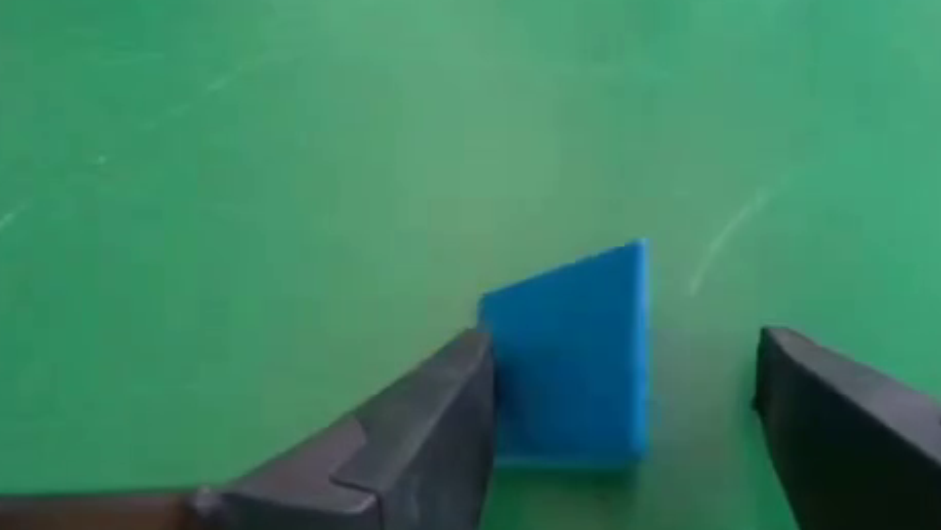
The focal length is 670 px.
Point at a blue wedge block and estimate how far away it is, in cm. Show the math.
Pixel: (570, 352)
Edges: (563, 266), (563, 469)
Size in the image = 469 − 266 = 203 px
Actual size ≈ 3.2 cm
Distance from the camera = focal length × actual size ÷ size in the image = 670 × 3.2 ÷ 203 = 10.6 cm
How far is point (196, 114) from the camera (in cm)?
14.5
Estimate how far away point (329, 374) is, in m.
0.121
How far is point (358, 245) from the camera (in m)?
0.130
